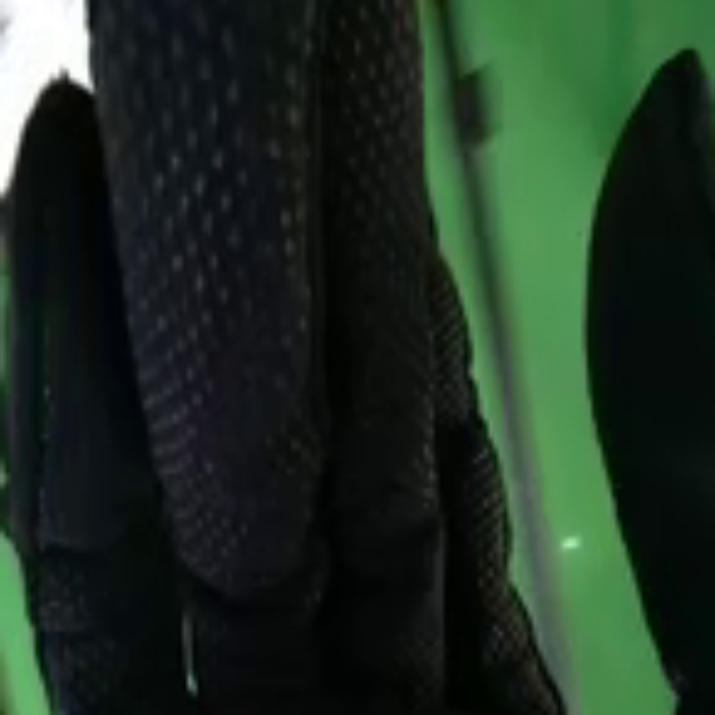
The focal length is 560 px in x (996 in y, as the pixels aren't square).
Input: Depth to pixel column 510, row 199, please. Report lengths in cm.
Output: 119.8
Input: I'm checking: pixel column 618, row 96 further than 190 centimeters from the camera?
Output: no
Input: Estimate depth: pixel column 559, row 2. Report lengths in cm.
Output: 118.9
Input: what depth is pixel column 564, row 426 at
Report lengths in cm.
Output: 121.3
